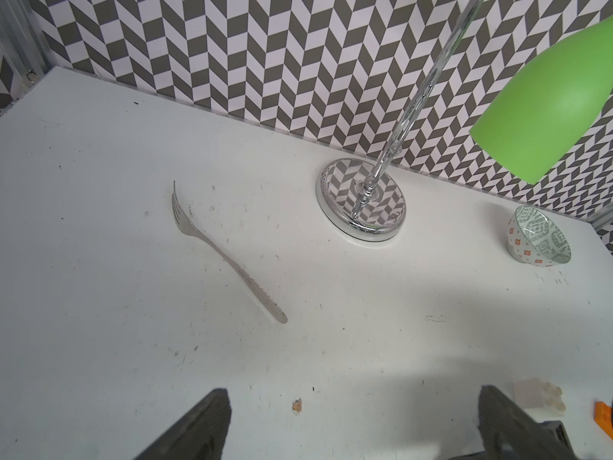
Does the metal fork at pixel (187, 227) lie closer than 20 cm to the tips of the claw? Yes or no?
no
